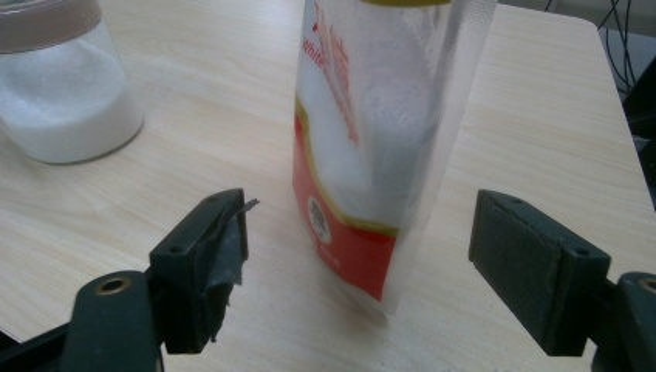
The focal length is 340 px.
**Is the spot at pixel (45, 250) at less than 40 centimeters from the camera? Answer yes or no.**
yes

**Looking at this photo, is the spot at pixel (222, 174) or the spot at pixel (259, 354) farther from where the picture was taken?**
spot at pixel (222, 174)

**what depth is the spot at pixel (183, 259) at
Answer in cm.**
6.3

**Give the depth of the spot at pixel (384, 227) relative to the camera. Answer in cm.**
11.1

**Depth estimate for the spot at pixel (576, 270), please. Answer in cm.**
6.5

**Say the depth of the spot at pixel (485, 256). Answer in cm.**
9.3

